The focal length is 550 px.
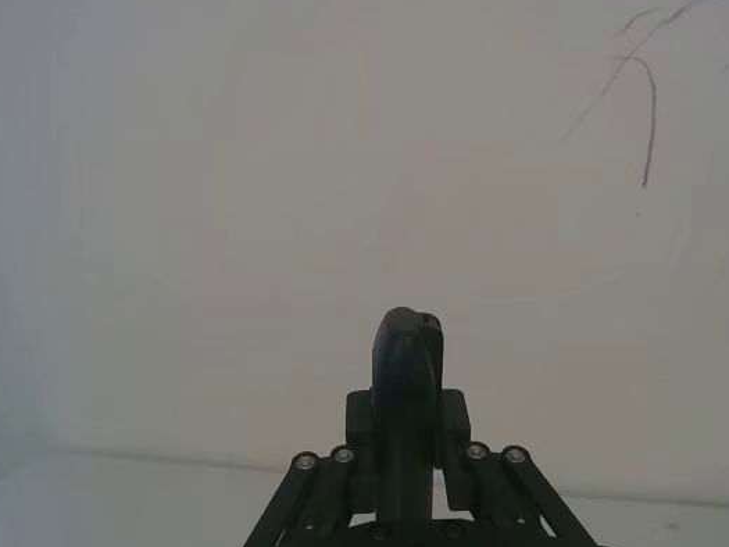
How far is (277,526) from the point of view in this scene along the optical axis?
12.2cm

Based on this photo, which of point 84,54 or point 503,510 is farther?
point 84,54

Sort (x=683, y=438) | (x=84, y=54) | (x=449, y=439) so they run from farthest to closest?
1. (x=84, y=54)
2. (x=683, y=438)
3. (x=449, y=439)

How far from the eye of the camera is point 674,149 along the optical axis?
17.26 inches

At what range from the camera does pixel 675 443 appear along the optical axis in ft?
1.620

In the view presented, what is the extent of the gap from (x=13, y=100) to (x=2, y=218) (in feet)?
0.500

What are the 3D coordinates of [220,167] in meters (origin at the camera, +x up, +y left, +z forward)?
(0.111, 0.151, 0.583)

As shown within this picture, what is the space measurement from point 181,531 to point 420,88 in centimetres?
50.9

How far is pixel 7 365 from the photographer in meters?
0.784

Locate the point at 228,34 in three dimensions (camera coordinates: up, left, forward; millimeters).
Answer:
(231, 131, 541)

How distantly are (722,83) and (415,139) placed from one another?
248 mm

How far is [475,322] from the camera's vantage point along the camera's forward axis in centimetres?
53.2

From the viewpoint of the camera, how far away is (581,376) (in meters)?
0.509

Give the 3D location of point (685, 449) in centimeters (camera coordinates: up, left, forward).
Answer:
(-16.4, -29.9, 49.2)

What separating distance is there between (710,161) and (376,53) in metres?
0.295

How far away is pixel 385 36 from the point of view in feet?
1.618

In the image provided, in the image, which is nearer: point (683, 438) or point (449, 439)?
point (449, 439)

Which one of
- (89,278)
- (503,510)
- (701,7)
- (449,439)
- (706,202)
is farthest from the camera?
(89,278)

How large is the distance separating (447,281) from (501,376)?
0.110 metres

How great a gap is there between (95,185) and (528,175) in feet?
1.587

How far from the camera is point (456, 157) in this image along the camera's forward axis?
1.638 feet

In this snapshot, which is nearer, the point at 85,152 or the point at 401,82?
the point at 401,82

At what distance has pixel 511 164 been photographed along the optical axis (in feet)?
1.589
